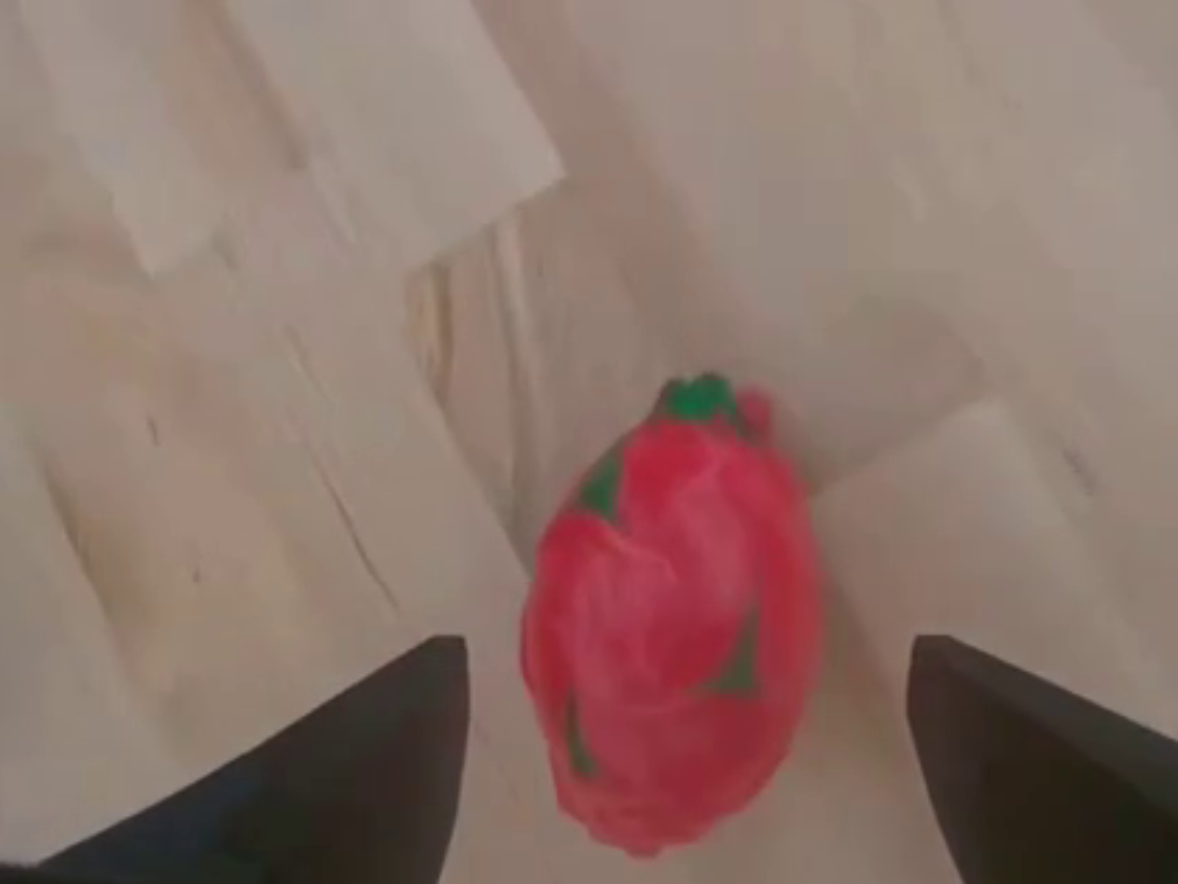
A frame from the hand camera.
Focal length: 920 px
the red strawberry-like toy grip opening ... 4.2 cm
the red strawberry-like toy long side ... 7.0 cm
